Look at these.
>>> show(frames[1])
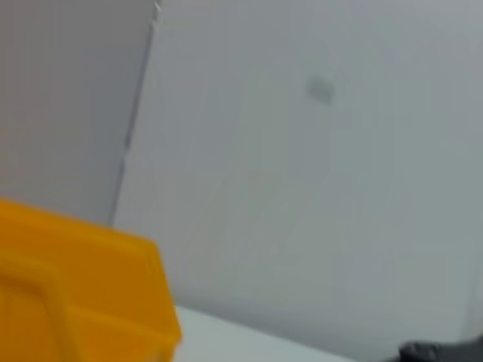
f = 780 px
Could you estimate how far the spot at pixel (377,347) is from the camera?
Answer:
Close to 82.2 centimetres.
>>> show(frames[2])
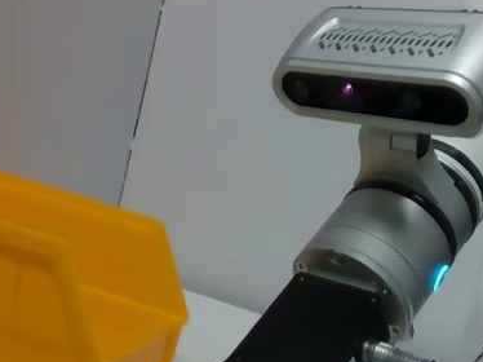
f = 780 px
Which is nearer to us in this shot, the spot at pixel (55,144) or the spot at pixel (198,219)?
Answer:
The spot at pixel (55,144), I think.
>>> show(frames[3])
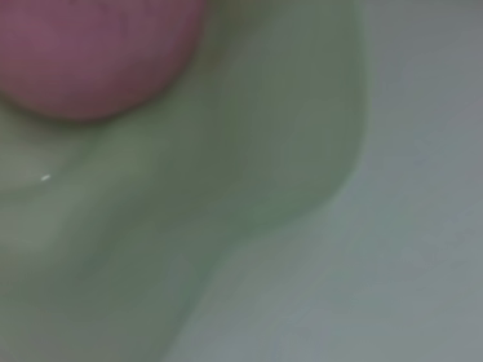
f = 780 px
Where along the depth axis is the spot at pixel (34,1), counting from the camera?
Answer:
The camera is 20.4 centimetres from the spot at pixel (34,1).
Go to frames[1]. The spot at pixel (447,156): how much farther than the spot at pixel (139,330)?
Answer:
Depth difference is 26.6 centimetres.
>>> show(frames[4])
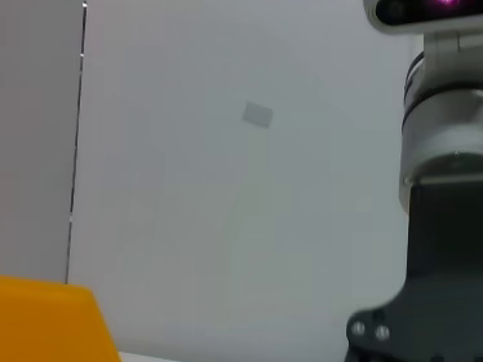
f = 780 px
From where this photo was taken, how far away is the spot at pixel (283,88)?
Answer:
It's 80.8 centimetres away.
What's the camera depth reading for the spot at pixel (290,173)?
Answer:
About 80.7 centimetres from the camera.
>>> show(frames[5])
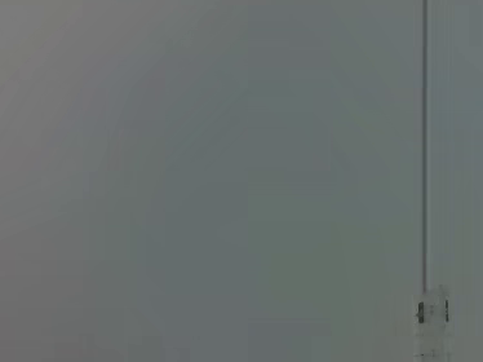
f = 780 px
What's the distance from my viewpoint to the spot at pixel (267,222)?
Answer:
Maybe 34.1 centimetres.
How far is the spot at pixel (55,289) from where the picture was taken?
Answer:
I'd say 28.1 centimetres.
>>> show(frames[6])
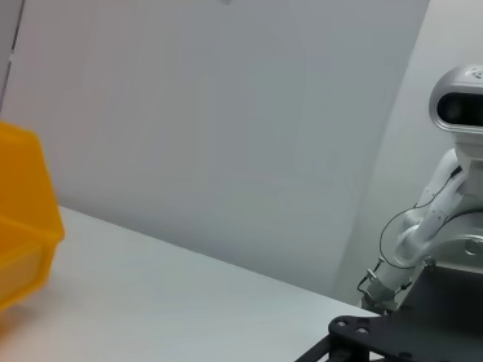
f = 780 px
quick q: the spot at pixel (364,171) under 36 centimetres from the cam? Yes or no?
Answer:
no
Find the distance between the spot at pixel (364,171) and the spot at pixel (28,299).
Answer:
My estimate is 39.0 centimetres.
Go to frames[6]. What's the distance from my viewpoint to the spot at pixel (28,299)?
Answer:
56.2 centimetres or so.
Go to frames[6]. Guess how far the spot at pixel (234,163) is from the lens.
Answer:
Somewhere near 83.3 centimetres.
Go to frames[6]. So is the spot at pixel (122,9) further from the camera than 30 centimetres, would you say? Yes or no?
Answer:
yes
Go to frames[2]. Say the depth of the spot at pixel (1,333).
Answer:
Somewhere near 42.8 centimetres.
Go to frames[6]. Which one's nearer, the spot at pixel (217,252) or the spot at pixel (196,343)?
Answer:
The spot at pixel (196,343), it seems.
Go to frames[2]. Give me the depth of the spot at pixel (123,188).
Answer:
The camera is 89.6 centimetres from the spot at pixel (123,188).
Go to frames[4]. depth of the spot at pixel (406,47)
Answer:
77.7 centimetres from the camera.
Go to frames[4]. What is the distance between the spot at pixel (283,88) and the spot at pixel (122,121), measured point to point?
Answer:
Around 17.8 centimetres.
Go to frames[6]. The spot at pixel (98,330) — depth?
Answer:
Depth: 54.2 centimetres.
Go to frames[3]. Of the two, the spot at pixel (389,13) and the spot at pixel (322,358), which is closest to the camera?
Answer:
I'd say the spot at pixel (322,358).
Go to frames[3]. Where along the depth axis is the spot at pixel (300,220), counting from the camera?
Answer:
The spot at pixel (300,220) sits about 23.1 centimetres away.
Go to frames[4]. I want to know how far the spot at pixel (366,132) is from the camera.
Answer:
That's 78.8 centimetres.
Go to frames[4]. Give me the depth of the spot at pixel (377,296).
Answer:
Roughly 78.8 centimetres.
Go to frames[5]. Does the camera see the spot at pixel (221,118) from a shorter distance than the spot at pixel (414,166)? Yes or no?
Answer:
yes
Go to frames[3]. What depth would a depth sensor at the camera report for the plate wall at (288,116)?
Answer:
It's roughly 23.9 centimetres from the lens.
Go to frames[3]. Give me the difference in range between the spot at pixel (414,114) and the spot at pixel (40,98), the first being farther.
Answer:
By about 3.3 centimetres.
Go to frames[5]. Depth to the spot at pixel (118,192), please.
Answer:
The camera is 29.8 centimetres from the spot at pixel (118,192).
